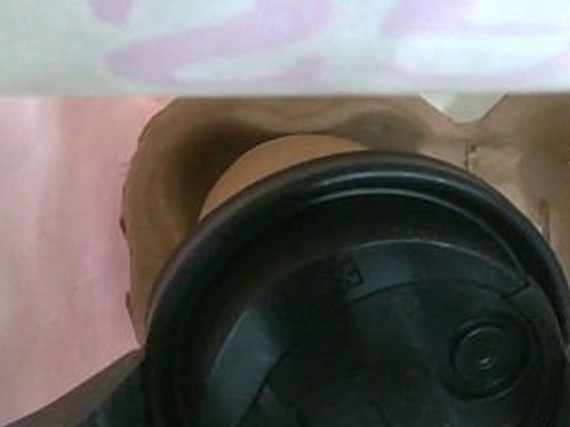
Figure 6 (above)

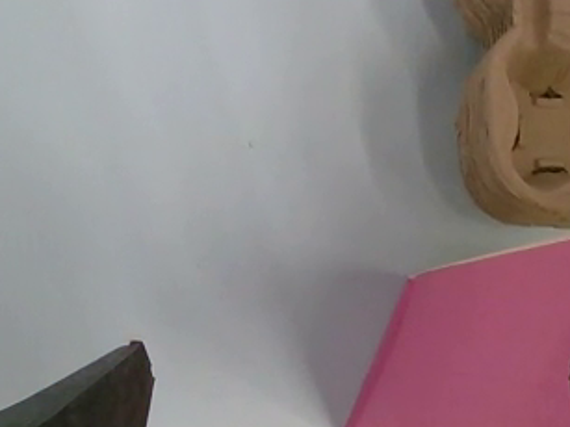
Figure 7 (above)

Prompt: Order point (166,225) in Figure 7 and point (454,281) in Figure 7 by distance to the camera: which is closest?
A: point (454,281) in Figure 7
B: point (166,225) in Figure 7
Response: A: point (454,281) in Figure 7

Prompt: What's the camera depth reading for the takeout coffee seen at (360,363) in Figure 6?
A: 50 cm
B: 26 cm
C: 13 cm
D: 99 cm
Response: C: 13 cm

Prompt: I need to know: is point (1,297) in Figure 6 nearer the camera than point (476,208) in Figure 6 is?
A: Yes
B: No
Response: B: No

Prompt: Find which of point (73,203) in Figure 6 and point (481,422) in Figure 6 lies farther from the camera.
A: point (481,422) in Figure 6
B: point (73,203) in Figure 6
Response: B: point (73,203) in Figure 6

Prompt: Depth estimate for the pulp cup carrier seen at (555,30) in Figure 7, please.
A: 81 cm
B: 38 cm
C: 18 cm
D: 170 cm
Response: B: 38 cm

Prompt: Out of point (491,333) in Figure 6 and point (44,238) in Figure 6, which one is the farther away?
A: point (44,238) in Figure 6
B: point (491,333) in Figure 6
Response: A: point (44,238) in Figure 6

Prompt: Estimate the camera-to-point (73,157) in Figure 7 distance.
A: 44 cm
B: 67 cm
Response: A: 44 cm

